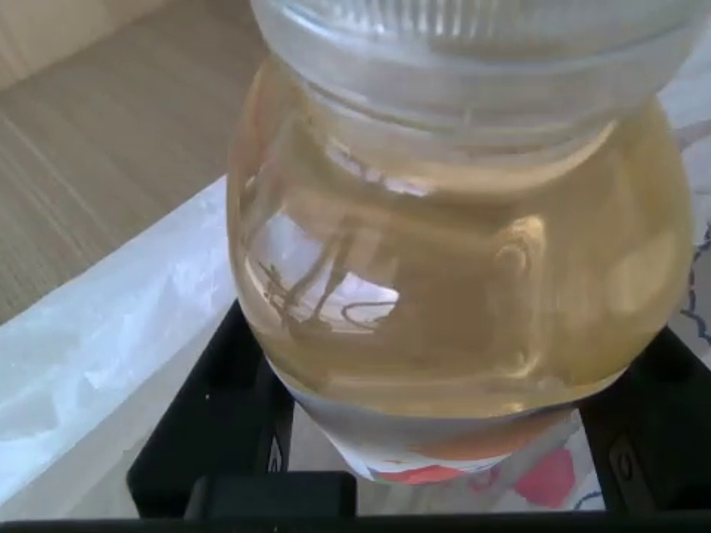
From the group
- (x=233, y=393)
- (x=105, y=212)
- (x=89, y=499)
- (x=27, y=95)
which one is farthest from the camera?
(x=27, y=95)

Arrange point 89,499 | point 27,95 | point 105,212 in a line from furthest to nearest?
point 27,95, point 105,212, point 89,499

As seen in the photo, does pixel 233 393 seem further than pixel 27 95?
No

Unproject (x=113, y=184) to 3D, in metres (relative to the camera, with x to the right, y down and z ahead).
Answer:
(-0.155, -0.053, 0.317)

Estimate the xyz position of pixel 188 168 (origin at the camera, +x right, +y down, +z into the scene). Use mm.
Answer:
(-107, -64, 318)

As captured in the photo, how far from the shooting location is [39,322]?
0.26 m

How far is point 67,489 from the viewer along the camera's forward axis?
20.8 cm

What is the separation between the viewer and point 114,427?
222 millimetres

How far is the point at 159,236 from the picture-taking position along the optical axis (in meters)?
0.28

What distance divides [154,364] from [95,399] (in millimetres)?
29

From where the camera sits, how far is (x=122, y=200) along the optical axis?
0.31 meters

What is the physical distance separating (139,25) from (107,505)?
0.40 m

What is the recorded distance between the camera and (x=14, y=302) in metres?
0.27

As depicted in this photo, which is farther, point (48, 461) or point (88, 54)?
point (88, 54)

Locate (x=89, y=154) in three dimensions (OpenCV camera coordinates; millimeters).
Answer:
(-180, -76, 337)

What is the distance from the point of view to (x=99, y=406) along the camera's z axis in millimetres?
229

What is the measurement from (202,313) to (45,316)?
0.09 m

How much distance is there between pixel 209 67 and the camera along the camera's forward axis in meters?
0.39

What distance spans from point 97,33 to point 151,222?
232mm

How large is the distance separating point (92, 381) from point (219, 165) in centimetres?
15.0

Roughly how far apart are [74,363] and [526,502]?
21.5cm

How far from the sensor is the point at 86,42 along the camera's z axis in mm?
415

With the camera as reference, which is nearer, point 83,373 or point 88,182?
point 83,373
